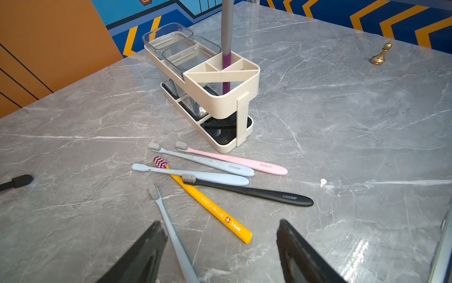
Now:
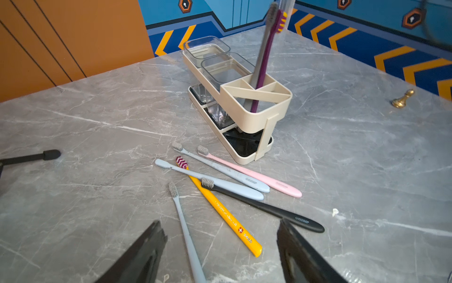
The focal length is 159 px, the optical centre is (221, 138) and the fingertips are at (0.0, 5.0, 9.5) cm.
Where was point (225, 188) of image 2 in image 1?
[208, 180]
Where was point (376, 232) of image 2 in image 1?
[365, 194]
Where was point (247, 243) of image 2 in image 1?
[236, 232]
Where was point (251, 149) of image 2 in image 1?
[232, 135]
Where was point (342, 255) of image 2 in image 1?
[333, 225]
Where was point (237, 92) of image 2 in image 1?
[202, 77]
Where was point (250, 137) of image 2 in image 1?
[230, 123]
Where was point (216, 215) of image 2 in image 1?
[202, 209]
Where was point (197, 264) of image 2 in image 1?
[186, 263]
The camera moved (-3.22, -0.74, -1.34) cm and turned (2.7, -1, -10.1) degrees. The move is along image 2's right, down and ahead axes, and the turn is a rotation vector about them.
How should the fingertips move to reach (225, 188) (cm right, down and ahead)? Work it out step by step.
Match in image 1: (208, 180)
Lens distortion: small
Corrected for the turn = (208, 180) rotated by (-2.7, 1, 10.1) degrees = (203, 185)
Parallax in x = 203 − 225 = -22 px
Pixels from centre = 203 − 221 = -18 px
Depth = (focal length × move right − pixels from centre × move ahead) / parallax = (159 × (-3.22) − (-18) × (-1.34)) / (-22) = (-511.98 − 24.12) / (-22) = -536.1 / (-22) = 24.4 cm
Right of the camera ≈ 0.6 cm
Down from the camera ≈ 7.2 cm
From the fingertips = (right, down, depth) − fingertips = (0.6, 7.2, 24.4) − (0.0, 5.0, 9.5) = (0.6, 2.2, 14.9) cm
Would closing now pinch that exact spot? no
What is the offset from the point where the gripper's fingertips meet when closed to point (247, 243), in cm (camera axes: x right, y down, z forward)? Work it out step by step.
Match in image 1: (236, 232)
Lens distortion: small
Corrected for the turn = (236, 232) rotated by (-2.7, 1, 10.1) degrees = (221, 244)
Parallax in x = 221 − 247 = -26 px
Pixels from centre = 221 − 221 = 0 px
Depth = (focal length × move right − pixels from centre × move ahead) / parallax = (159 × (-3.22) − 0 × (-1.34)) / (-26) = (-511.98 − 0) / (-26) = -511.98 / (-26) = 19.7 cm
Right of the camera ≈ 3.3 cm
Down from the camera ≈ 12.3 cm
From the fingertips = (right, down, depth) − fingertips = (3.3, 12.3, 19.7) − (0.0, 5.0, 9.5) = (3.3, 7.3, 10.2) cm
Would closing now pinch that exact spot? no
